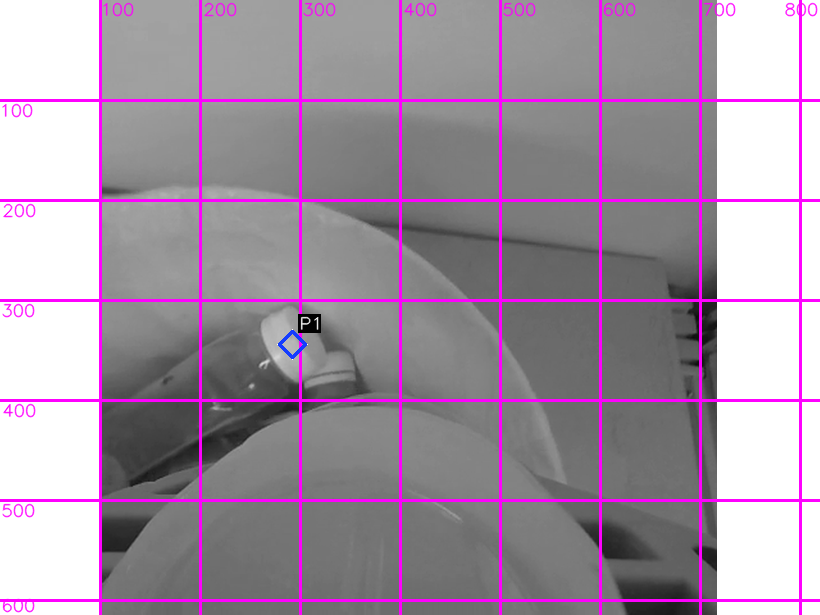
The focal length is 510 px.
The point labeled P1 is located 18 centimeters from the end effector's fingertips.
